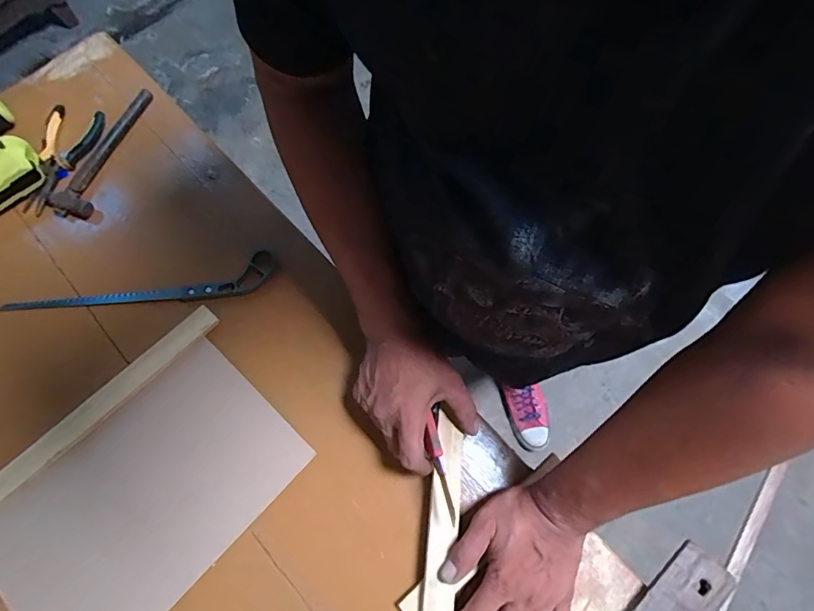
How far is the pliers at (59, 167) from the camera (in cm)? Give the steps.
Opposite edges: (64, 109), (36, 213)
True size across the view ≈ 14.0 cm
Apparent size = √((64 − 36)² + (213 − 109)²) = 108 px
Focal length ≈ 460 px
Depth = focal length × true size ÷ apparent size = 460 × 14.0 ÷ 108 = 59.6 cm
